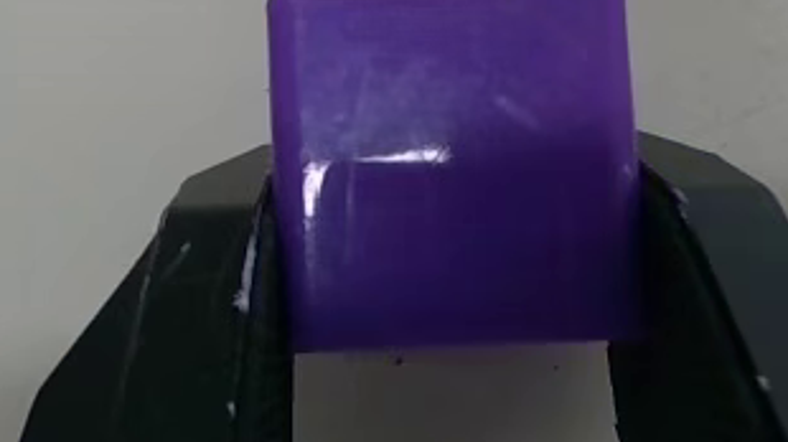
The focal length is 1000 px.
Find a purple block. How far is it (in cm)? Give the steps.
Position in the image: (453, 120)
Edges: (275, 170), (633, 156)
Span in the image = sqrt((633 - 275)**2 + (170 - 156)**2) = 358 px
True span ~ 2.8 cm
Distance from the camera = focal length * true span / span in the image = 1000 * 2.8 / 358 = 7.8 cm
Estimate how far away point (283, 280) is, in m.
0.079
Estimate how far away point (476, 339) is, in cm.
7.6
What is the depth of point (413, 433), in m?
0.086
